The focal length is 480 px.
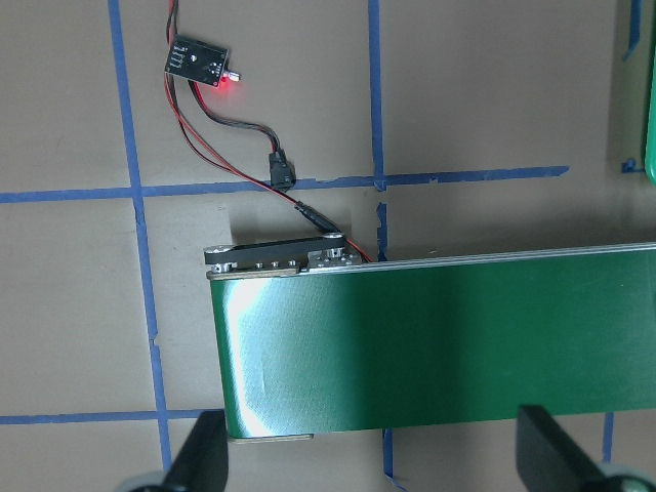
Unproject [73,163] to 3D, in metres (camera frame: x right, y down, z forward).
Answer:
(-0.252, -0.083, 0.464)

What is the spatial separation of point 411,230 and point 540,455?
356 mm

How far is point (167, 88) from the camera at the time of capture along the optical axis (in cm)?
45.0

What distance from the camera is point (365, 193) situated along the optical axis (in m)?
0.469

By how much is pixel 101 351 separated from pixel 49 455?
5.54 inches

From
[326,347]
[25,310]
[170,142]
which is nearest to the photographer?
[326,347]

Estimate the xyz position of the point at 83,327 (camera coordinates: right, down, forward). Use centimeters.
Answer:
(-25.8, 8.3, 49.5)

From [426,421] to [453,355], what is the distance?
0.068m

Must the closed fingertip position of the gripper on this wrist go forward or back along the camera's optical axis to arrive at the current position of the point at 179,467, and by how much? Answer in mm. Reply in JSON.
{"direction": "back", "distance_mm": 47}

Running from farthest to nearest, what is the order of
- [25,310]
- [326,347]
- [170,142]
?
1. [25,310]
2. [170,142]
3. [326,347]

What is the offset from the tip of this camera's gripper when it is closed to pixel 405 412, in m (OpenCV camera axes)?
(0.055, 0.092, 0.272)

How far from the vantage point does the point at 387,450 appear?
0.519 m

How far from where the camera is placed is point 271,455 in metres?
0.521

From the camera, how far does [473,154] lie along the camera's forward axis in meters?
0.463

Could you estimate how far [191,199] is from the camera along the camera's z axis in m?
0.471

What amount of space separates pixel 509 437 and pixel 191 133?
460 millimetres

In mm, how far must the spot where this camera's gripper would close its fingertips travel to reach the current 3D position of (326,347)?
264

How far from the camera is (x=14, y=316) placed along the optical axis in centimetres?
49.3

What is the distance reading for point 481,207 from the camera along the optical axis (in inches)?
18.58

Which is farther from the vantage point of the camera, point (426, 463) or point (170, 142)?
point (426, 463)

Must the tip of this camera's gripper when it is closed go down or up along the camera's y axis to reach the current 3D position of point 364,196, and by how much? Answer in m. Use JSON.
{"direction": "up", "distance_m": 0.109}

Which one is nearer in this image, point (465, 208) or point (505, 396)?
point (505, 396)

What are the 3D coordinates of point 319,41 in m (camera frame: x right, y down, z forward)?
(-0.011, -0.193, 0.444)

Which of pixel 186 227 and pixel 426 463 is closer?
pixel 186 227

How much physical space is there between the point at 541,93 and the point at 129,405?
1.728 ft

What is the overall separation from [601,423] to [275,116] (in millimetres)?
472

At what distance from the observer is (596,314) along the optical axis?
1.370 ft
